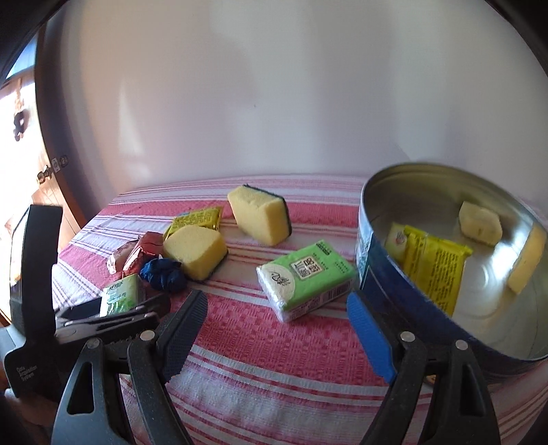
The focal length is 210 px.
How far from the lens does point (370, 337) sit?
0.079 m

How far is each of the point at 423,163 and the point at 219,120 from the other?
0.339m

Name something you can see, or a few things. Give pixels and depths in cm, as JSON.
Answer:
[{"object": "small green pack", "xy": [307, 277], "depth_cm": 14.4}, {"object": "yellow packet", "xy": [433, 270], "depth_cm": 11.4}, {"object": "tin", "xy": [387, 284], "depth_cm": 10.8}]

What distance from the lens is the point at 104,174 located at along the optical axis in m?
0.519

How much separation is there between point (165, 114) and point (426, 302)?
500mm

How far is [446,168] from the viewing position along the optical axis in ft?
0.642

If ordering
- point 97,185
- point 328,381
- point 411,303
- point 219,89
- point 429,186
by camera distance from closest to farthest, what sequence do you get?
1. point 411,303
2. point 328,381
3. point 429,186
4. point 219,89
5. point 97,185

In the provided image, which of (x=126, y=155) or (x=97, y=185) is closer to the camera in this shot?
(x=126, y=155)

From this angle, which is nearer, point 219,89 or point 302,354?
point 302,354

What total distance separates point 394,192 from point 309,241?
0.365 feet

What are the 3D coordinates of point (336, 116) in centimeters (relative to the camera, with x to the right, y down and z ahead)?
(9.4, -18.7, 28.9)

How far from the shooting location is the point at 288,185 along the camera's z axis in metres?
0.328

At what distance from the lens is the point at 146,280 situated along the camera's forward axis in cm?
17.8

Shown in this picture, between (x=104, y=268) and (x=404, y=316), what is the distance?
0.355 meters

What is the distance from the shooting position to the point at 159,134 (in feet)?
1.267

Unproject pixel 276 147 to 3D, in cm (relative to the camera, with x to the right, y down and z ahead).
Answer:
(0.0, -15.4, 35.3)

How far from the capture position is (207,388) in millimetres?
114

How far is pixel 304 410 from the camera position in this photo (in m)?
0.097
